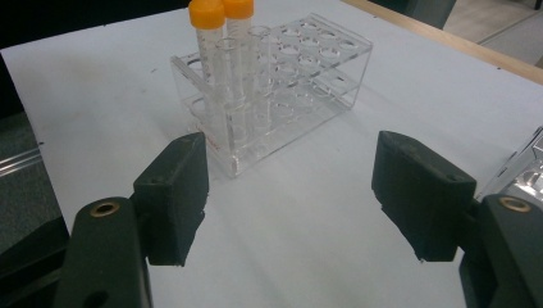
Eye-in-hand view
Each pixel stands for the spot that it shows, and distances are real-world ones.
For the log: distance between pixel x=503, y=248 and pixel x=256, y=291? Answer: 5.7 inches
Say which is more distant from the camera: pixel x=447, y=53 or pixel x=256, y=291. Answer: Pixel x=447, y=53
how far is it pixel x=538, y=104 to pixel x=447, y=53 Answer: 4.9 inches
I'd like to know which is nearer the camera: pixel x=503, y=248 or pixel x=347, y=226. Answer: Pixel x=503, y=248
